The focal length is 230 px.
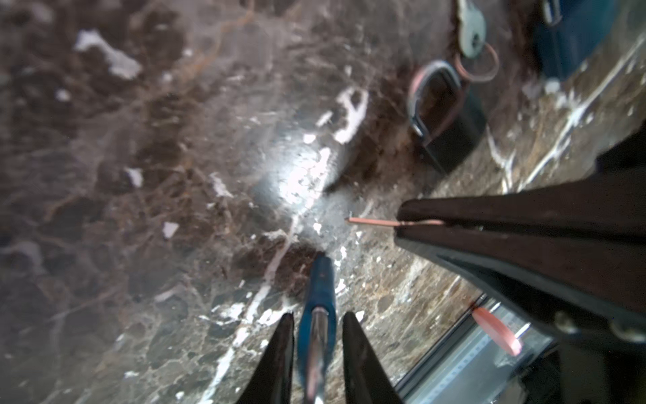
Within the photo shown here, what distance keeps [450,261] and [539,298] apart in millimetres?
35

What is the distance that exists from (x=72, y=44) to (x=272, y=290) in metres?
0.105

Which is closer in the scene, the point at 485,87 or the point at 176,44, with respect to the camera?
the point at 176,44

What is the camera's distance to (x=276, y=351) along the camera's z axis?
0.234ft

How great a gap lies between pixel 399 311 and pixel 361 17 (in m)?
0.181

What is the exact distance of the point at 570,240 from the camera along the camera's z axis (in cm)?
6.2

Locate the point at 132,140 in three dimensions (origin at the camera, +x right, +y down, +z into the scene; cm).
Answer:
(-5.4, -1.5, 6.7)

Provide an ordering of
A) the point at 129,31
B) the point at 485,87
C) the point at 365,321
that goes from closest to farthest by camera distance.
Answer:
the point at 129,31
the point at 485,87
the point at 365,321

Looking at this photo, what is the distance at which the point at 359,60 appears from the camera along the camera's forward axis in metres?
0.084

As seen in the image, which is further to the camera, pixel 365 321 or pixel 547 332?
pixel 365 321

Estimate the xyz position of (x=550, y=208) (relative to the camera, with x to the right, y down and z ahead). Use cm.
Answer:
(6.9, 0.4, 6.7)

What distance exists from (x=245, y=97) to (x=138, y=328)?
9.6 cm

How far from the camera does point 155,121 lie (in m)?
0.067

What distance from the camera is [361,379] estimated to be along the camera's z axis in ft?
0.200

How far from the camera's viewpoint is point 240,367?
12.7 cm

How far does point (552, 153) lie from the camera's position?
0.175m

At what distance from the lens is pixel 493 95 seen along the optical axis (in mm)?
122
